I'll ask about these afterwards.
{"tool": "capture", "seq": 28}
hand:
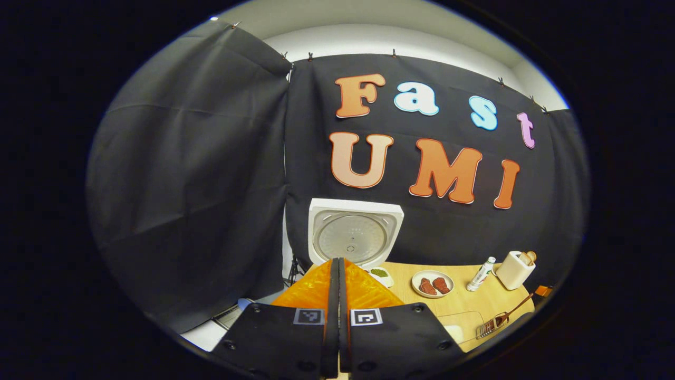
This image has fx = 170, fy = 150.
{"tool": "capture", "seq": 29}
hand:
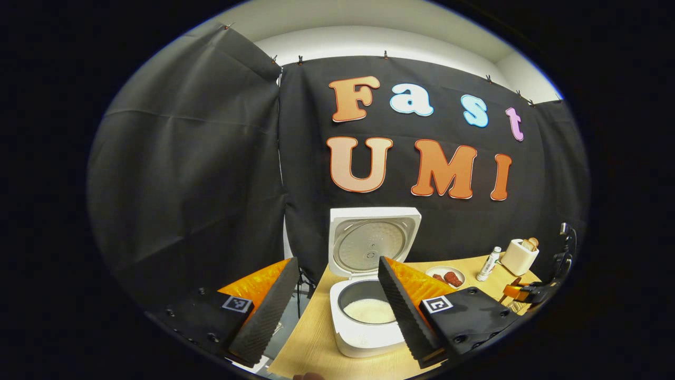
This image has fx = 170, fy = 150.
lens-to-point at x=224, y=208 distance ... 0.526 metres
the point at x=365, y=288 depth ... 0.436 metres
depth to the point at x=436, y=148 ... 0.714 metres
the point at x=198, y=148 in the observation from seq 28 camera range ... 0.414 metres
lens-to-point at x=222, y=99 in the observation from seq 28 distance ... 0.460 metres
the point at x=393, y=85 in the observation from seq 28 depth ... 0.706 metres
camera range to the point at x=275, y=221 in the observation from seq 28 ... 0.951 metres
